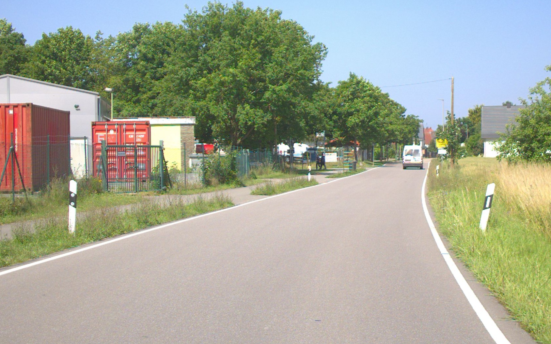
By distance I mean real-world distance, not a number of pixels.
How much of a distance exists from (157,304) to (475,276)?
466 centimetres

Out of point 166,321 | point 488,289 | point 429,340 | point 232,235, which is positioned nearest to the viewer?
point 429,340

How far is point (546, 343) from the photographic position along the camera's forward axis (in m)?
8.95

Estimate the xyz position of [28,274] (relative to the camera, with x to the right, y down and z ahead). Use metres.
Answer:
(-3.12, 1.29, 14.17)

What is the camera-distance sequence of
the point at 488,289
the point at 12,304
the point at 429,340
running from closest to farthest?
the point at 429,340
the point at 12,304
the point at 488,289

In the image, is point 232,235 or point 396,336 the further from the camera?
point 232,235

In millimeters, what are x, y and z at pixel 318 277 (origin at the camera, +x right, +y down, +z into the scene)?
(541, 1307, 13939)

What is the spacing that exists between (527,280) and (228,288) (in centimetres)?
339

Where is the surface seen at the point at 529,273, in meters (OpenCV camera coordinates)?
(2.93, 1.17, 12.87)

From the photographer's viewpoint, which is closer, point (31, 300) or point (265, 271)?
point (31, 300)

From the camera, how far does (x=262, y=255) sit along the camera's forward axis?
16821mm

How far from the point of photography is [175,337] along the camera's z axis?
917 cm

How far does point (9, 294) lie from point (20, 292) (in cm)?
21

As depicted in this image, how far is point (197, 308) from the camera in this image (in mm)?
10984

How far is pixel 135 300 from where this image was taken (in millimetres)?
11575

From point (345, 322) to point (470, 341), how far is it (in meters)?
1.42

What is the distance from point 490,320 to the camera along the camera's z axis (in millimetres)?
10173

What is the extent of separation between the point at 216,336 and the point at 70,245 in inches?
372

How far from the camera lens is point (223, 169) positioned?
176ft

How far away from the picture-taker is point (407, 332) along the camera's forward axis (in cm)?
956

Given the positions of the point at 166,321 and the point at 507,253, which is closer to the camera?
the point at 166,321

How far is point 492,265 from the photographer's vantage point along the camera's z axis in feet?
47.2

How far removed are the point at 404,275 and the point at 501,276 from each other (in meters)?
1.45
